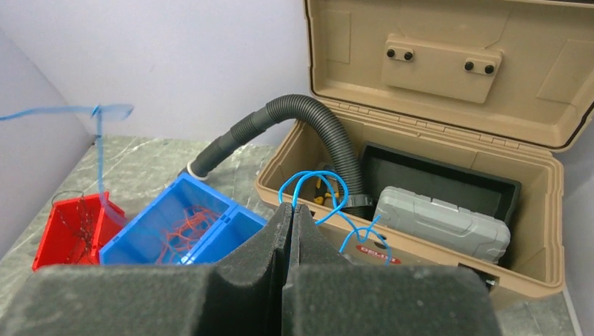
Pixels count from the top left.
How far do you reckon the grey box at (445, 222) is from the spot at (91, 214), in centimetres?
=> 69.7
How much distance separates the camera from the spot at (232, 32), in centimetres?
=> 62.0
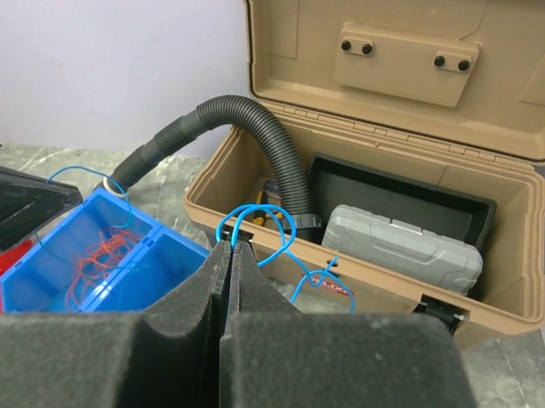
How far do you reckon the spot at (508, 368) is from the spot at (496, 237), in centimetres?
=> 18.3
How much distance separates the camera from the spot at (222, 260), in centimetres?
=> 11.7
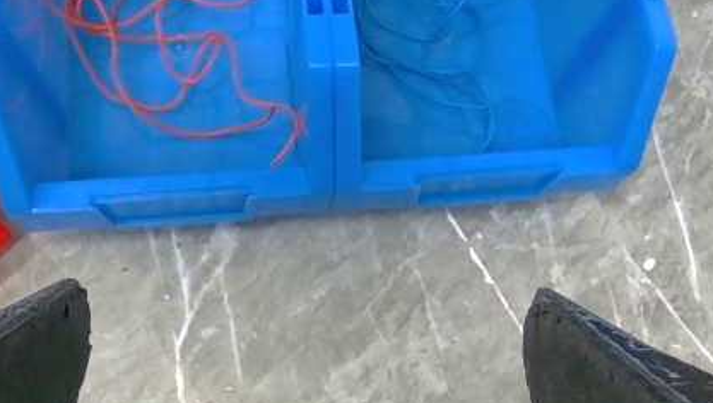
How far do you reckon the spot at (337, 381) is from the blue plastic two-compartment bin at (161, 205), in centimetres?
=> 12.5
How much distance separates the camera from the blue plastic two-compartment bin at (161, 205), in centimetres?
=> 35.6
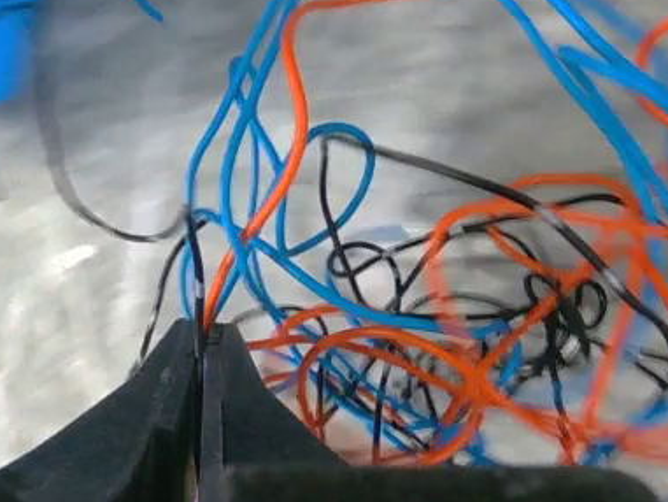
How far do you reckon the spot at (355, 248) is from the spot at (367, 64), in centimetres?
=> 4.7
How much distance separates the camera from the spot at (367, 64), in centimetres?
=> 18.1
